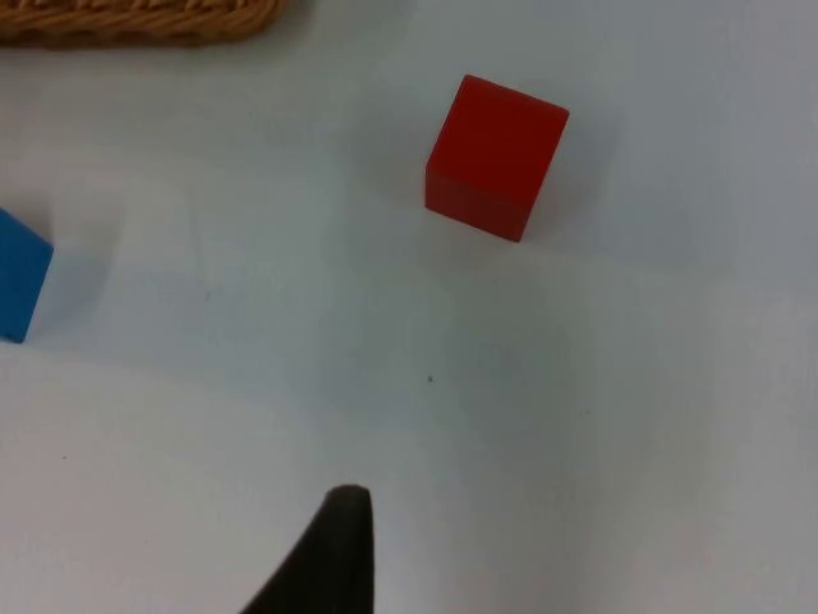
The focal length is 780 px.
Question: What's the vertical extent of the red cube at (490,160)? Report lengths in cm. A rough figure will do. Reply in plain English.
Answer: I'd say 5 cm.

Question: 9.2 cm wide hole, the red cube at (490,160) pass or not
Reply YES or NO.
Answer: YES.

